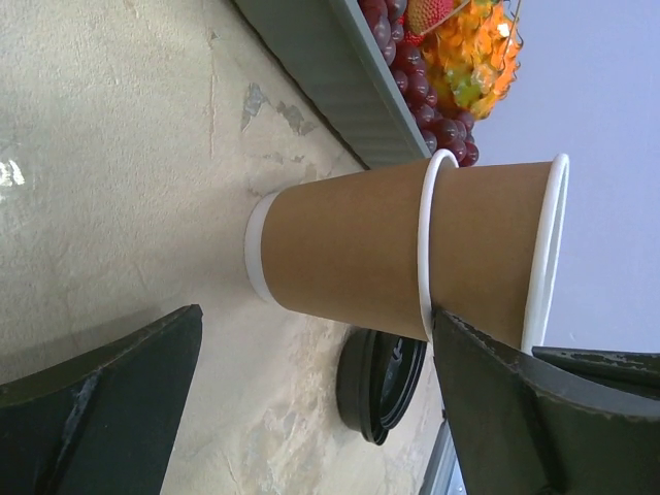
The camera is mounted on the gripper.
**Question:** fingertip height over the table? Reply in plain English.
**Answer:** The fingertips are 0.054 m off the table.

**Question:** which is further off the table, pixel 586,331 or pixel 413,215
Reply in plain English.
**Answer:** Of pixel 586,331 and pixel 413,215, pixel 586,331 is higher.

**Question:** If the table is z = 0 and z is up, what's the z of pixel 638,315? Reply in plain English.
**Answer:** Pixel 638,315 is 0.240 m above the table.

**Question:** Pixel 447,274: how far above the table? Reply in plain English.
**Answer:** Measured up from the table, pixel 447,274 is at 0.100 m.

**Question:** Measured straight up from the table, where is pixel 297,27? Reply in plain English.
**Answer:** Relative to the table, the height of pixel 297,27 is 0.033 m.

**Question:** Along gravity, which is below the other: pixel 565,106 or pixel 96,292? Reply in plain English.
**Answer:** Of pixel 565,106 and pixel 96,292, pixel 96,292 is lower.

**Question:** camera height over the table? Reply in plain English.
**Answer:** The lens's height over the table is 0.129 m.

